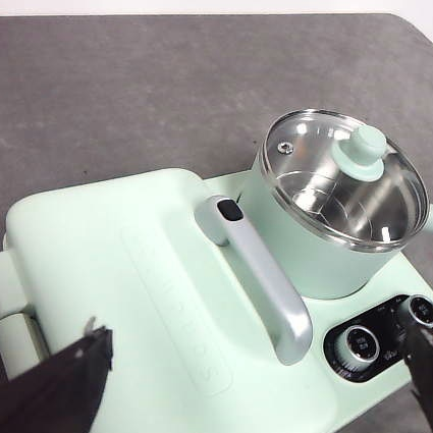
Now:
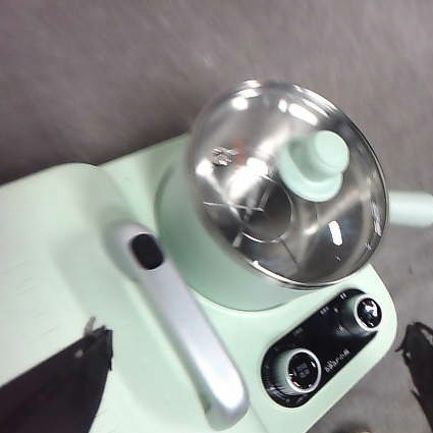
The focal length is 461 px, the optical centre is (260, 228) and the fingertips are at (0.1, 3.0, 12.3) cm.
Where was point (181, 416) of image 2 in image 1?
[255, 346]
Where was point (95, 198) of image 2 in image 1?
[190, 189]
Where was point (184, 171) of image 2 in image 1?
[258, 162]
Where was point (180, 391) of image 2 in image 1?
[254, 328]
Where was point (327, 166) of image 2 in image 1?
[370, 147]
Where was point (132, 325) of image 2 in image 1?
[218, 276]
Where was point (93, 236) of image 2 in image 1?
[188, 213]
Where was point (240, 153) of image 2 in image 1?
[302, 174]
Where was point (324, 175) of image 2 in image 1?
[368, 156]
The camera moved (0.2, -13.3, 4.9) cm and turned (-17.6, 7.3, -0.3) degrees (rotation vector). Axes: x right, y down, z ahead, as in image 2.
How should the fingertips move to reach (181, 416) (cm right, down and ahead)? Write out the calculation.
Same point in image 1: (255, 346)
Lens distortion: small
With the camera's turn undone = (255, 346) rotated by (17.6, -7.3, 0.3) degrees = (196, 202)
Disparity in y = 202 - 416 = -214 px
Pixels from centre = 202 - 228 = -26 px
Depth = (focal length · move down - pixels from centre · move ahead) / disparity = (461 · (-13.3) - (-26) · 4.9) / (-214) = (-6131.3 - (-127.4)) / (-214) = -6003.9 / (-214) = 28.1 cm
Right of the camera ≈ -4.7 cm
Down from the camera ≈ 11.3 cm
Offset = (right, down, depth) - fingertips = (-4.7, 11.3, 28.1) - (0.1, 3.0, 12.3) = (-4.8, 8.3, 15.8) cm
Between the fingers? no
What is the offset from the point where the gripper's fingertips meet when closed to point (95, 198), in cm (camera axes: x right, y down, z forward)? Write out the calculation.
Same point in image 1: (190, 189)
Lens distortion: small
With the camera's turn undone = (190, 189) rotated by (17.6, -7.3, 0.3) degrees = (120, 33)
Disparity in y = 33 - 198 = -165 px
Pixels from centre = 33 - 228 = -195 px
Depth = (focal length · move down - pixels from centre · move ahead) / disparity = (461 · (-13.3) - (-195) · 4.9) / (-165) = (-6131.3 - (-955.5)) / (-165) = -5175.8 / (-165) = 31.4 cm
Right of the camera = (x - centre x) · depth / focal length = (95 - 260) · 31.4 / 461 = -11.2 cm
Down from the camera = (y - centre y) · depth / focal length = (198 - 228) · 31.4 / 461 = -2.0 cm
Offset = (right, down, depth) - fingertips = (-11.2, -2.0, 31.4) - (0.1, 3.0, 12.3) = (-11.3, -5.0, 19.1) cm
Between the fingers? no
